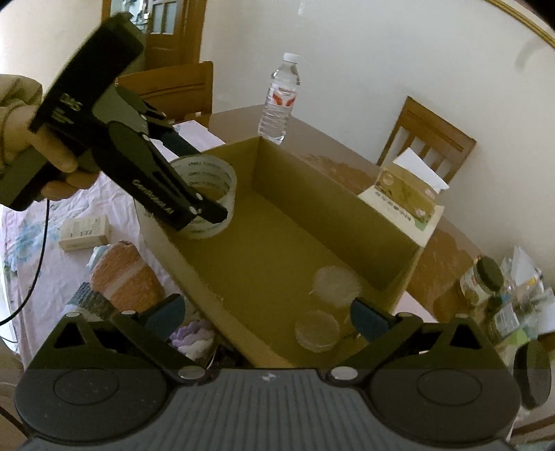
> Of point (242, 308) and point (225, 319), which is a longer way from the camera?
point (242, 308)
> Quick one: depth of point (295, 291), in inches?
13.1
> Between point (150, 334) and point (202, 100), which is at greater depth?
point (202, 100)
